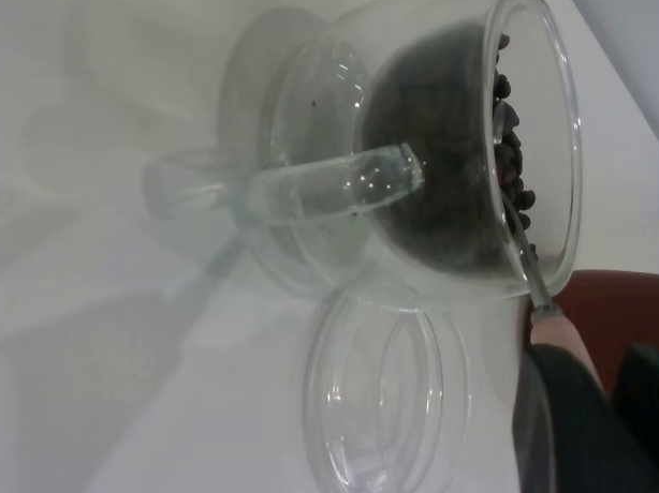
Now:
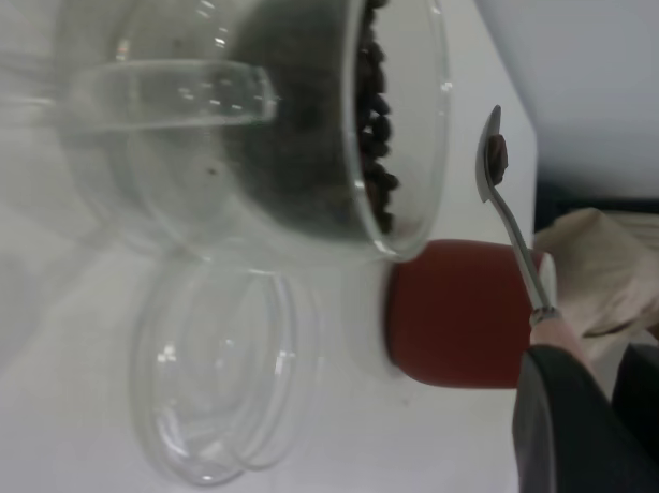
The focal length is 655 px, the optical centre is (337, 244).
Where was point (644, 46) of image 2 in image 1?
out of view
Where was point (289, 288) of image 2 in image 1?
[432, 327]
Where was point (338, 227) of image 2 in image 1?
[484, 272]
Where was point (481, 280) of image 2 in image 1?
[625, 307]
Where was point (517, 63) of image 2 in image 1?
[640, 77]
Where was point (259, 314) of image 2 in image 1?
[407, 353]
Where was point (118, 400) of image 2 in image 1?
[295, 438]
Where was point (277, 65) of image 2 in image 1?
[418, 132]
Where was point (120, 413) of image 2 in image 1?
[298, 449]
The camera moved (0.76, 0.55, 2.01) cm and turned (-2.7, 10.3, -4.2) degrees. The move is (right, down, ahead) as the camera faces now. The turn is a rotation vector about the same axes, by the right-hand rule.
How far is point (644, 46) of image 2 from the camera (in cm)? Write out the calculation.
Match in image 1: out of view, so can't triangulate
Depth: about 69.3 cm
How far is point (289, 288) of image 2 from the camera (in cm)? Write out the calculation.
Match in image 1: (432, 327)
Lens distortion: small
Corrected for the turn = (432, 327) rotated by (2.7, -10.3, 4.2) degrees = (308, 297)
Disparity in x = 308 - 289 = 19 px
Pixels from centre = 308 - 337 = -29 px
Depth = (focal length * move right - pixels from centre * move ahead) / disparity = (655 * 0.76 - (-29) * 2.01) / 19 = (497.8 - (-58.29)) / 19 = 556.09 / 19 = 29.3 cm
